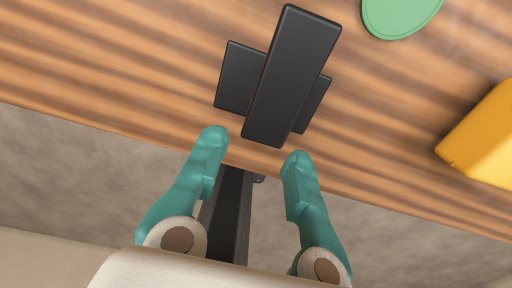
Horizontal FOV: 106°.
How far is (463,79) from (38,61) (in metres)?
0.761

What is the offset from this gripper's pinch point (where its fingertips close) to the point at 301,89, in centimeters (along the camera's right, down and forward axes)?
(5.8, -7.6, 12.8)

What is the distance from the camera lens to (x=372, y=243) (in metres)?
1.928

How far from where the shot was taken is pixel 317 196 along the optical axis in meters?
0.099

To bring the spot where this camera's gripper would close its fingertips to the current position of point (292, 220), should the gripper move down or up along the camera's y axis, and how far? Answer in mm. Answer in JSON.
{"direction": "down", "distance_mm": 32}

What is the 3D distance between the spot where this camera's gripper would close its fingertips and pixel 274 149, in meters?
0.319

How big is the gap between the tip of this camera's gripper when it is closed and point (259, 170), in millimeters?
355

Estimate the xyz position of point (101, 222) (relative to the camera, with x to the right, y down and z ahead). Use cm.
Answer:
(-149.7, 76.1, 189.8)

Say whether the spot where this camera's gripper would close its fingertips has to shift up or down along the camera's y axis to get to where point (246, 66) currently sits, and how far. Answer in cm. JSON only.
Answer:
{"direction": "up", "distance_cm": 14.2}

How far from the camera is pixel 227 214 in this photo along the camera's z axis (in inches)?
32.55

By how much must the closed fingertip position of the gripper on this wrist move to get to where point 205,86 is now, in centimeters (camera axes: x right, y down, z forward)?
(-9.5, -11.4, 24.5)

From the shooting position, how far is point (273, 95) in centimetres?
25.8

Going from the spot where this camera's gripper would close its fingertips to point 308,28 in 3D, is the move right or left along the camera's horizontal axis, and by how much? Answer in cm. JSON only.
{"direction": "right", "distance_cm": 5.7}

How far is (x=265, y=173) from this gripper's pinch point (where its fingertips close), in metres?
0.361

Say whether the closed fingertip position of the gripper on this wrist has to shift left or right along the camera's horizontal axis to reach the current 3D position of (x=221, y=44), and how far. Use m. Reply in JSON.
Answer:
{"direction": "left", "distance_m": 0.058}

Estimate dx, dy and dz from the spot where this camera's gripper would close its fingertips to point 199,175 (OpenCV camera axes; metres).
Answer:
(-0.024, 0.007, -0.040)

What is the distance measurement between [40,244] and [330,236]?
3.059m

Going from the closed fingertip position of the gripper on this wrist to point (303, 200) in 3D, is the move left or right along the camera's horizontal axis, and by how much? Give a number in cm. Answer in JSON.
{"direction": "right", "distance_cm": 2.2}

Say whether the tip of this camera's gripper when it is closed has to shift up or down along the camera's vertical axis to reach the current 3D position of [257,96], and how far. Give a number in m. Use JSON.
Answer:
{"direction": "up", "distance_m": 0.069}

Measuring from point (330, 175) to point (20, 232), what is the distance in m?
3.109
